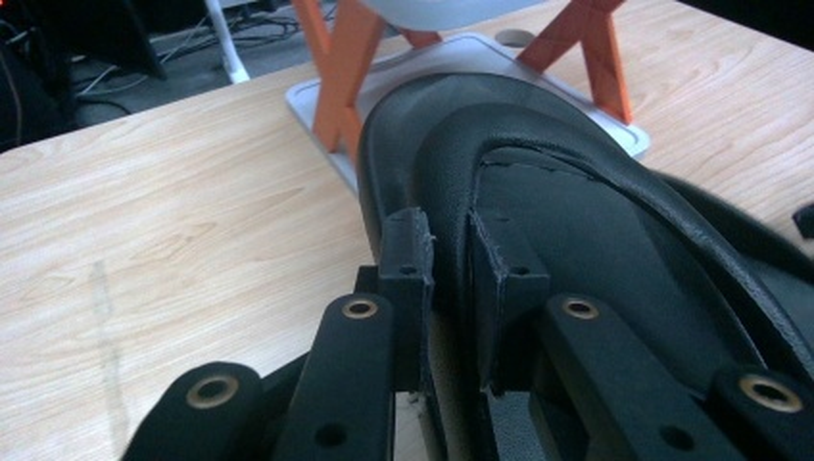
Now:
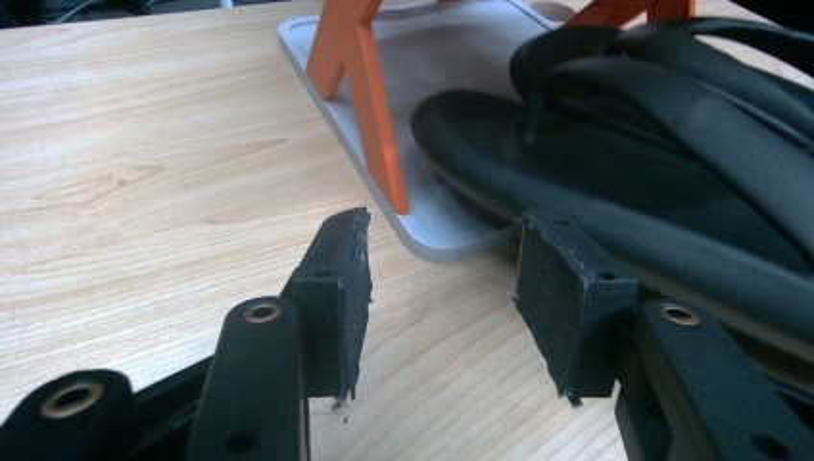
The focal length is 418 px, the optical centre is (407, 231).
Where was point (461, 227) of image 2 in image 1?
hidden
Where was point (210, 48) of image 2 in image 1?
[235, 120]
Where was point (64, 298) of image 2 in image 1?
[167, 327]
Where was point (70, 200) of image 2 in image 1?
[155, 257]
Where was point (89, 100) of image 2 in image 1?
[153, 178]
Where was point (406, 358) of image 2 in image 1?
hidden
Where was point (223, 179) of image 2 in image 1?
[262, 226]
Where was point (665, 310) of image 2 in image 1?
on the gripper
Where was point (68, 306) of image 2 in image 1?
[170, 331]
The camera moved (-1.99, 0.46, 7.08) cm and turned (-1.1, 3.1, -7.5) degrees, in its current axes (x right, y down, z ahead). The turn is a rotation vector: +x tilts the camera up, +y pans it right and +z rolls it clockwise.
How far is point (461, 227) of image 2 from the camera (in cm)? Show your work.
Match in image 1: hidden, so can't triangulate
Estimated depth ≈ 22.1 cm
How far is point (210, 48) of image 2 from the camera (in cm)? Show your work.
Match in image 1: (235, 120)
Lens distortion: small
Corrected for the turn = (235, 120) rotated by (1.1, -3.1, 7.5) degrees = (224, 85)
Shift in y = 85 − 48 = 37 px
Pixels from centre = 85 − 231 = -146 px
Depth = (focal length × move down − pixels from centre × move ahead) / shift = (418 × 0.46 − (-146) × 7.08) / 37 = (192.28 − (-1033.68)) / 37 = 1225.96 / 37 = 33.1 cm
